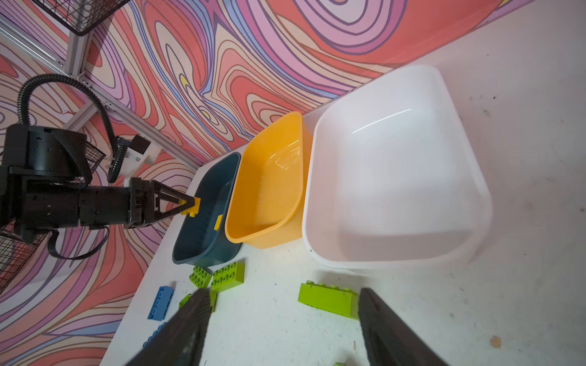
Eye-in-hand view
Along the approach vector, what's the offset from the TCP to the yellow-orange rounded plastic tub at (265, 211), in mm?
278 mm.

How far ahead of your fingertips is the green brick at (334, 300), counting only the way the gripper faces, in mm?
75 mm.

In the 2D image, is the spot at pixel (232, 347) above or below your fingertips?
Below.

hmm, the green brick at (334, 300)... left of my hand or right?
Right.

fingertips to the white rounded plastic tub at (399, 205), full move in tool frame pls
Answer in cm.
14.5 cm to the right, 4.6 cm down and 14.5 cm forward.

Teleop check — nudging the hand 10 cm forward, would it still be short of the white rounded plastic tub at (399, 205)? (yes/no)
Yes.

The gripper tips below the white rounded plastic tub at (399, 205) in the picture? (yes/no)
Yes.

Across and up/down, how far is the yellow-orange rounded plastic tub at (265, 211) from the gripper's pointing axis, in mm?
27 mm to the left and 144 mm down.

